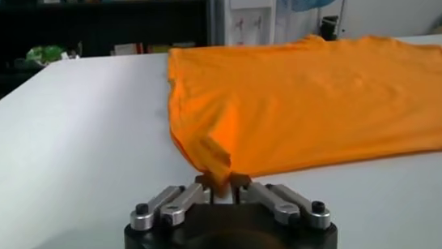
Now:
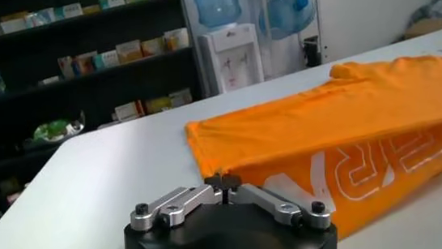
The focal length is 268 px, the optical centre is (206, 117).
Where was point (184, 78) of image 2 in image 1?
[192, 31]
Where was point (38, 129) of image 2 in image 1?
[31, 50]
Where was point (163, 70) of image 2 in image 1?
[171, 16]
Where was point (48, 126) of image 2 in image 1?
[42, 49]
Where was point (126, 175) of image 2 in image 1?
[110, 106]
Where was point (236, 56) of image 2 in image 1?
[250, 18]
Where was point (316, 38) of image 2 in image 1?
[336, 18]
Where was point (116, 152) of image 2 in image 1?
[104, 82]
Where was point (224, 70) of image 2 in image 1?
[235, 31]
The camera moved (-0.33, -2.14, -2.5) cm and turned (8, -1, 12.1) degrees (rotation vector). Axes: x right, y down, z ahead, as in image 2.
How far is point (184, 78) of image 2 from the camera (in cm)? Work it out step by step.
Same point in image 1: (192, 31)
Lens distortion: small
Without the rotation = (192, 31) rotated by (-8, 1, -12.1) degrees = (184, 75)
Disparity in y = 75 - 78 = -3 px, too small to triangulate
Depth by eye ≈ 184.0 cm
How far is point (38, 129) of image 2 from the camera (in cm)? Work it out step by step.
Same point in image 1: (31, 50)
Lens distortion: small
Without the rotation = (31, 50) rotated by (-8, 1, -12.1) degrees = (34, 125)
Disparity in x = 34 - 38 = -4 px, too small to triangulate
Depth by eye ≈ 160.9 cm
